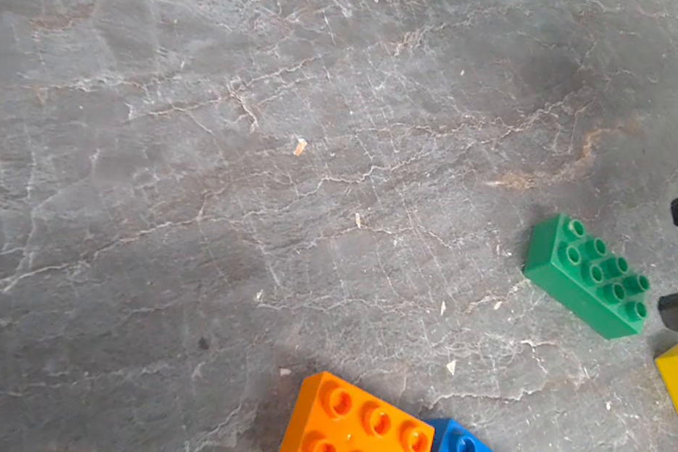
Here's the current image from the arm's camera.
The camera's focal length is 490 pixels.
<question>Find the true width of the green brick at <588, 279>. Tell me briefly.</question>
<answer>Probably around 1.4 inches.</answer>
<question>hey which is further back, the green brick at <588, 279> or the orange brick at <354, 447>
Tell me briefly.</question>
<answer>My answer is the green brick.</answer>
